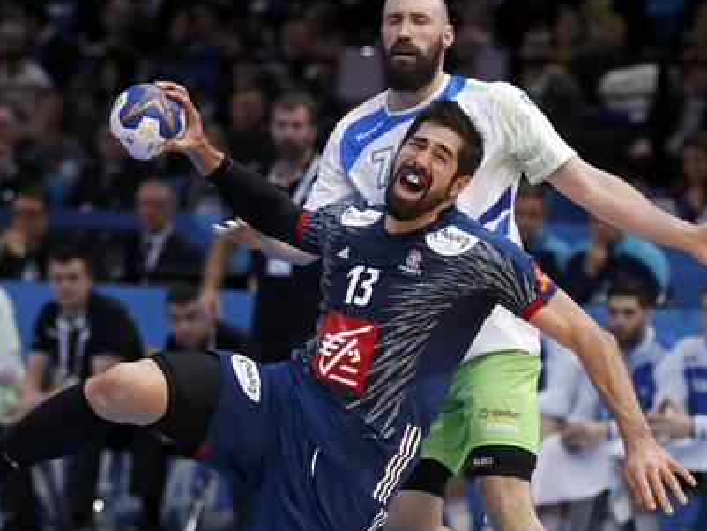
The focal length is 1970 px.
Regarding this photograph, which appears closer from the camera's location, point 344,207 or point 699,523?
point 344,207

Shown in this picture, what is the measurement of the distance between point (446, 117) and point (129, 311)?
20.5 ft

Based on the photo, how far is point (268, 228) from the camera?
6.19 m

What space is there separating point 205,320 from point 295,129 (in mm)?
1481

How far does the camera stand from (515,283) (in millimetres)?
5744

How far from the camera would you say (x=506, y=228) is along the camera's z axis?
6.68 meters

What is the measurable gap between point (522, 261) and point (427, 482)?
1.24m

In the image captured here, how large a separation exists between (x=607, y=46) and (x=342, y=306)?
8552 millimetres

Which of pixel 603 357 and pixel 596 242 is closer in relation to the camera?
pixel 603 357

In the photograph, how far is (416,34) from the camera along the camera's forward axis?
6.68m

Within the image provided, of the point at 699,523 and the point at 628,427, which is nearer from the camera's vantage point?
the point at 628,427

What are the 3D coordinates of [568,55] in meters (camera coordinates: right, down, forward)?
(1.50, -1.46, 13.70)

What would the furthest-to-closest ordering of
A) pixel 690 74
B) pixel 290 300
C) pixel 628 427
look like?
pixel 690 74 → pixel 290 300 → pixel 628 427

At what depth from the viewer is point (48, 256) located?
12529 millimetres

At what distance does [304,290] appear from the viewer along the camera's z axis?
9.47 metres

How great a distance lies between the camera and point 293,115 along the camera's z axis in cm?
980

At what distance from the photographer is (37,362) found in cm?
1130

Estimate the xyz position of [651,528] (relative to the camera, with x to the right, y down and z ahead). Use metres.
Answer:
(1.52, 1.34, 9.96)

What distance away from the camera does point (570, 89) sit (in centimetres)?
1300

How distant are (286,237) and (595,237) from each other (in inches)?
196

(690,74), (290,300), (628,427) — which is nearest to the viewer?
(628,427)

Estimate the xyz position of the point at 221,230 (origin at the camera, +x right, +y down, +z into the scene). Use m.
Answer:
(-0.45, -0.12, 6.63)

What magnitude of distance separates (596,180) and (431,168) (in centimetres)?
95
